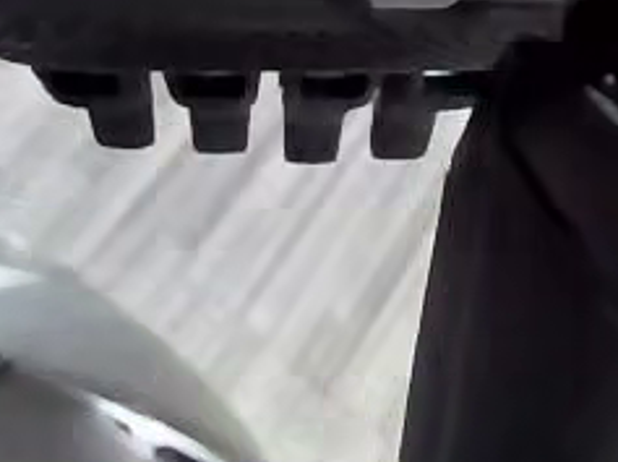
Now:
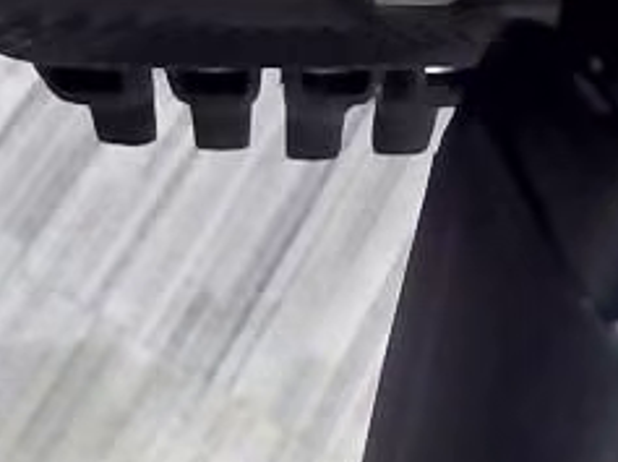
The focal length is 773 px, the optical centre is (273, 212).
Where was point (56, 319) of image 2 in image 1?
[260, 345]
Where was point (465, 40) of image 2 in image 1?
on the gripper
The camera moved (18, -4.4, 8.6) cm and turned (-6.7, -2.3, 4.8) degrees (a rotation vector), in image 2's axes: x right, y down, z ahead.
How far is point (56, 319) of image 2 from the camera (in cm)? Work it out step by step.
In image 1: (260, 345)
Lens distortion: small
Corrected for the turn = (260, 345) rotated by (6.7, 2.3, -4.8) degrees = (298, 253)
Parallax in x = 298 - 56 = 242 px
Pixels from centre = 298 - 273 = 25 px
Depth = (focal length × move right - pixels from centre × move ahead) / parallax = (773 × 18 - 25 × 8.6) / 242 = (13914 - 215) / 242 = 13699 / 242 = 56.6 cm
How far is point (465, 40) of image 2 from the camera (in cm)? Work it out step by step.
In image 1: it moves with the camera, so can't triangulate
Estimated depth ≈ 7.6 cm
